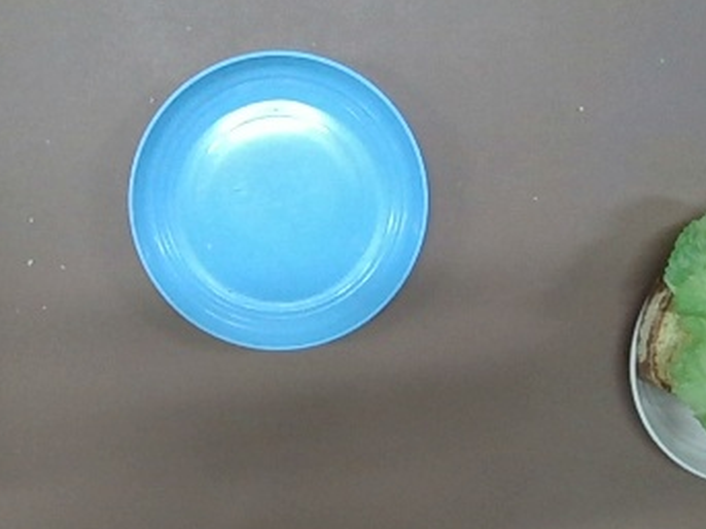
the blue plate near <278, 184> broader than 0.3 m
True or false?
False
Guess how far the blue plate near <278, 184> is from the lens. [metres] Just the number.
0.544
